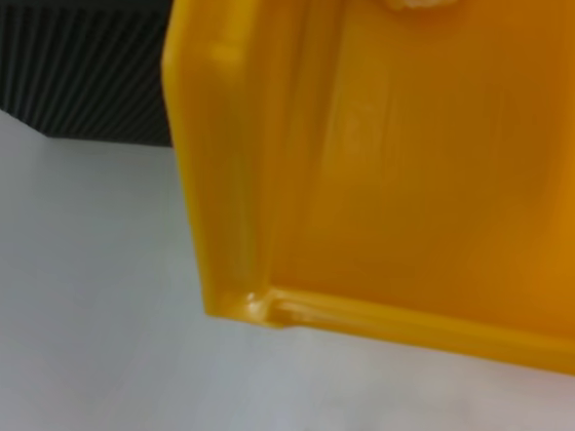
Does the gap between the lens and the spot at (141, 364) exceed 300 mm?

no

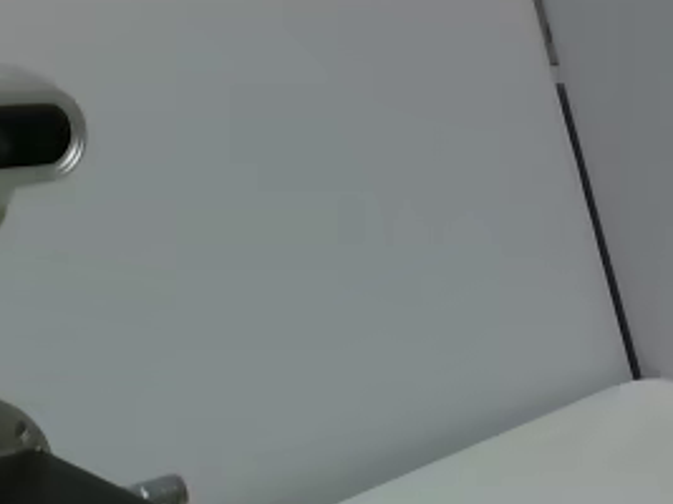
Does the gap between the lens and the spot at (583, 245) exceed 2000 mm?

no

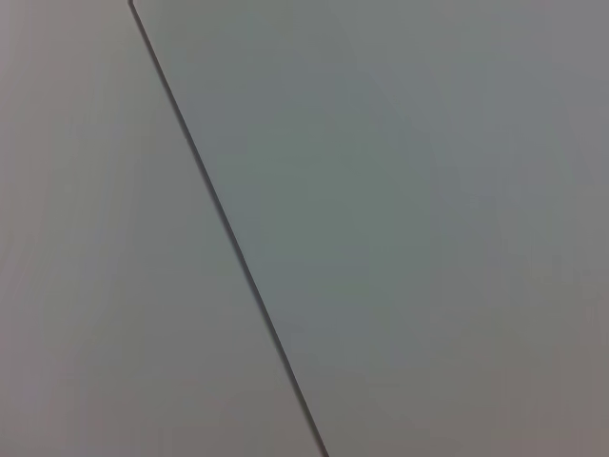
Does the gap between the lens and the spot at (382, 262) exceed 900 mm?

no

